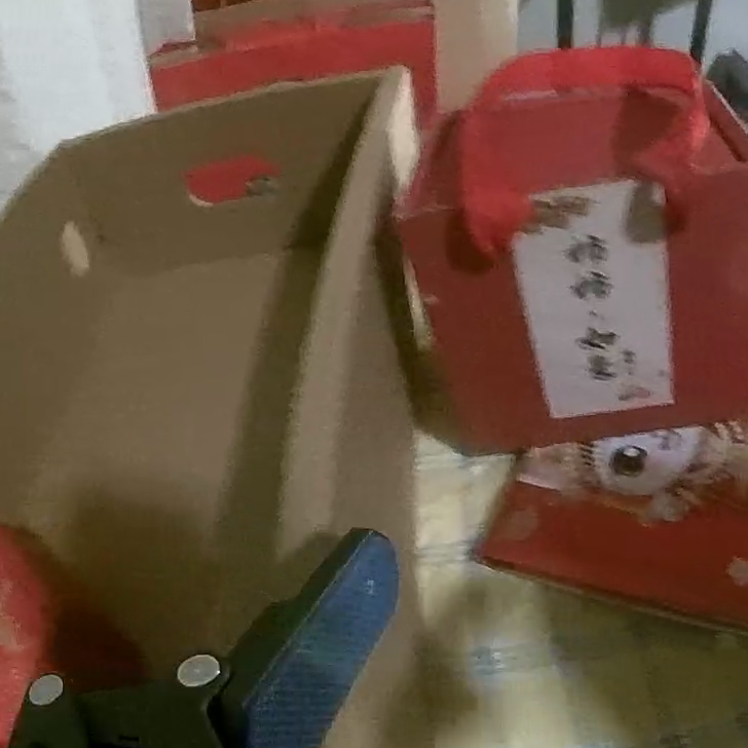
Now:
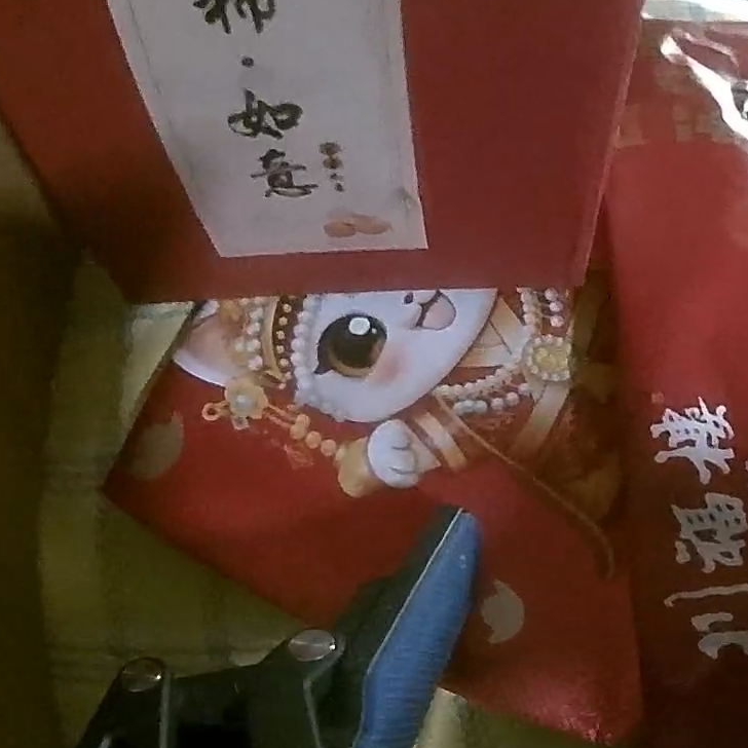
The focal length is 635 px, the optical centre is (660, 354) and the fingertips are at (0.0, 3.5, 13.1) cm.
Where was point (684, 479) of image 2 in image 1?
out of view
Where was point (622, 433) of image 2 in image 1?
out of view
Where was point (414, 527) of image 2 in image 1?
[682, 541]
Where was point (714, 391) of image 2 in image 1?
out of view
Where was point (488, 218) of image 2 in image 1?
[704, 385]
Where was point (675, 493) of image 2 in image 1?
out of view
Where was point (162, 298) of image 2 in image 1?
[500, 450]
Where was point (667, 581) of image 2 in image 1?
out of view
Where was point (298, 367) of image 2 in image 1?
[601, 474]
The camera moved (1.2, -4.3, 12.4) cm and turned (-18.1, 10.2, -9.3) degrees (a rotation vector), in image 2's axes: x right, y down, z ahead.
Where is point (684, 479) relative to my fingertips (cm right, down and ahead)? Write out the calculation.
Match in image 1: out of view, so can't triangulate
Depth: about 13.3 cm
Right of the camera = (x - centre x) * depth / focal length = (684 - 660) * 13.3 / 635 = 0.5 cm
Down from the camera = (y - centre y) * depth / focal length = (479 - 354) * 13.3 / 635 = 2.6 cm
Offset = (right, down, depth) - fingertips = (0.5, 2.6, 13.3) - (0.0, 3.5, 13.1) = (0.5, -0.9, 0.2) cm
Would closing now pinch that exact spot? yes
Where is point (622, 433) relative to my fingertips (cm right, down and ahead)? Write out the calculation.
Match in image 1: out of view, so can't triangulate
Depth: about 14.1 cm
Right of the camera = (x - centre x) * depth / focal length = (622 - 660) * 14.1 / 635 = -0.8 cm
Down from the camera = (y - centre y) * depth / focal length = (433 - 354) * 14.1 / 635 = 1.8 cm
Offset = (right, down, depth) - fingertips = (-0.8, 1.8, 14.1) - (0.0, 3.5, 13.1) = (-0.8, -1.7, 1.0) cm
Would closing now pinch that exact spot? maybe
